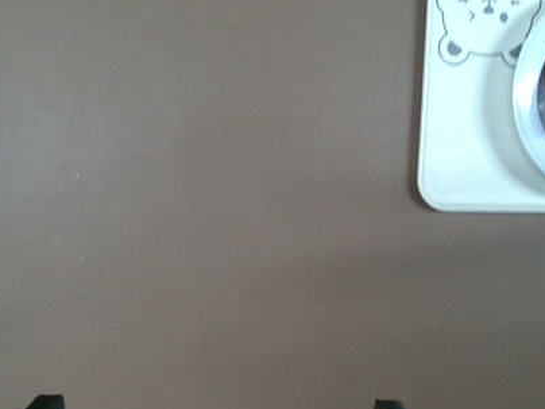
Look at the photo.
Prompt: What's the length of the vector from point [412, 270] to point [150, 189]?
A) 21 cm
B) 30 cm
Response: B

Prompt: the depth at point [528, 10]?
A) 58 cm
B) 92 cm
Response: A

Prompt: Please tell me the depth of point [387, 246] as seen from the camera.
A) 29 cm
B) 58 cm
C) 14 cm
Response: B

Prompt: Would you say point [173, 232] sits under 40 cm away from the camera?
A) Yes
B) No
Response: B

